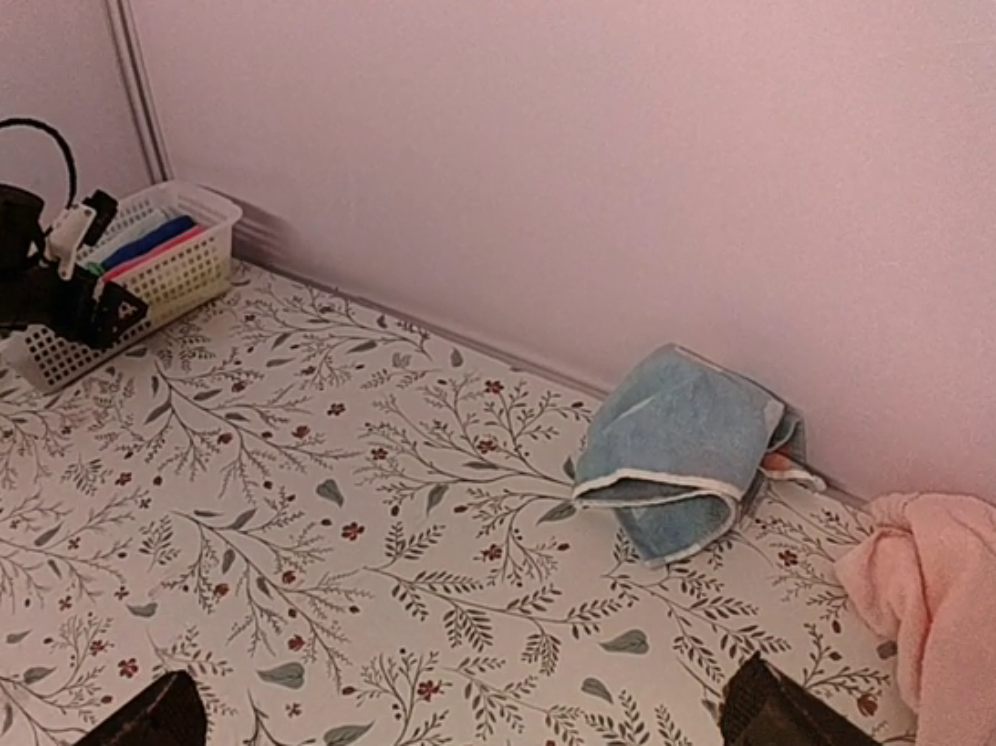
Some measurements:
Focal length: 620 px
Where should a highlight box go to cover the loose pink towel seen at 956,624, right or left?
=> right
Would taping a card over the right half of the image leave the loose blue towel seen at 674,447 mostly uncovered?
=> no
